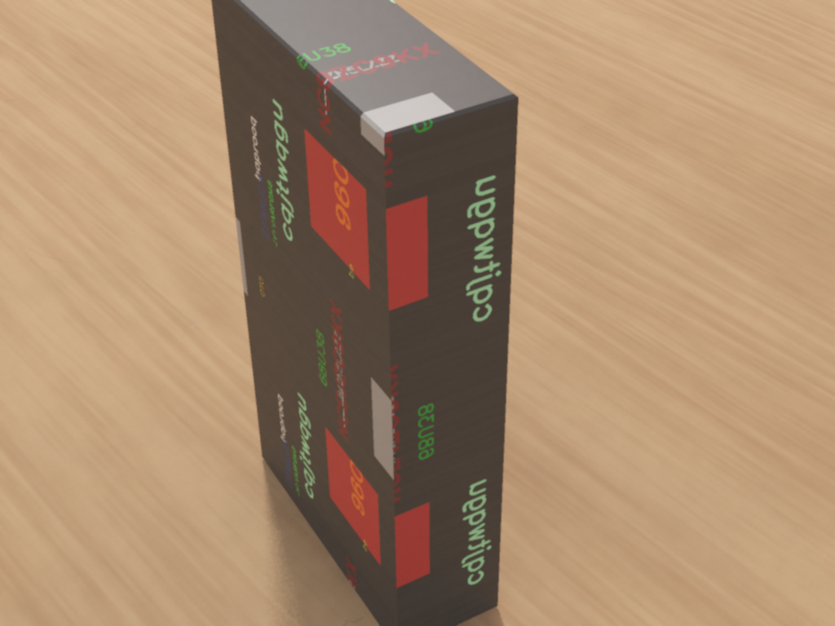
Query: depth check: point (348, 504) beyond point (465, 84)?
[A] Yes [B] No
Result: A
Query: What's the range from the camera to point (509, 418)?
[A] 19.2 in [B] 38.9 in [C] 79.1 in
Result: A
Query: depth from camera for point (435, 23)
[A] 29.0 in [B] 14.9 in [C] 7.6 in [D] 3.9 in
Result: A
